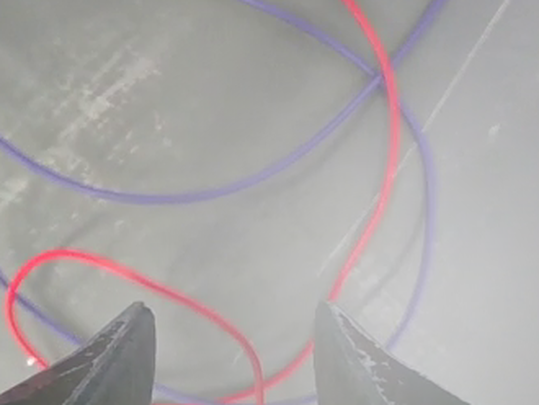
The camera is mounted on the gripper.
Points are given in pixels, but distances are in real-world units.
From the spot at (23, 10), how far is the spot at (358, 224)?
9.5 centimeters
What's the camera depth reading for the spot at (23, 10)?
14.9 centimeters
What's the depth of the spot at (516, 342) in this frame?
17.1 centimeters
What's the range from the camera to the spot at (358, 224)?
16.3 centimeters
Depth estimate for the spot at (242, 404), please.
16.8 centimeters
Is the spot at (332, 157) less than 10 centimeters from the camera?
nope
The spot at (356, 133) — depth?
15.9 centimeters
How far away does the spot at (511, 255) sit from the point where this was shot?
16.7 centimeters
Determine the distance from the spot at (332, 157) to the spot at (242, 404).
6.9 centimeters
